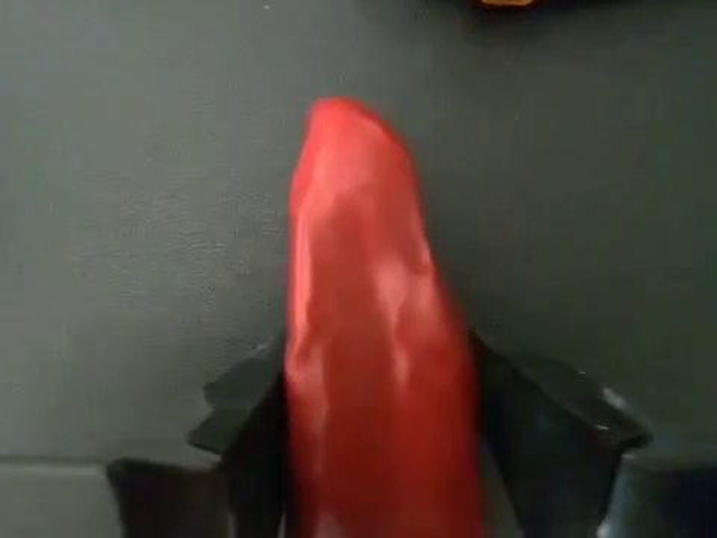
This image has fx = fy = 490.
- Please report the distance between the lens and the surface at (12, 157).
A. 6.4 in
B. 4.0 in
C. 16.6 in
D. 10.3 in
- B.
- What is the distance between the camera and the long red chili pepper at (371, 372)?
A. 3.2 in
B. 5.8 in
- A.
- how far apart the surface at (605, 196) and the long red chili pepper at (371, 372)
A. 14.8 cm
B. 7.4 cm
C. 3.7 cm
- B.
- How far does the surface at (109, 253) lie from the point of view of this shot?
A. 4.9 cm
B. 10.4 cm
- B.
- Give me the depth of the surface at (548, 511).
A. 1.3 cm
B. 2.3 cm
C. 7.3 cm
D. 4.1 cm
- C.
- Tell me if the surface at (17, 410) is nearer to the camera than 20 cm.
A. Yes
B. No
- A.
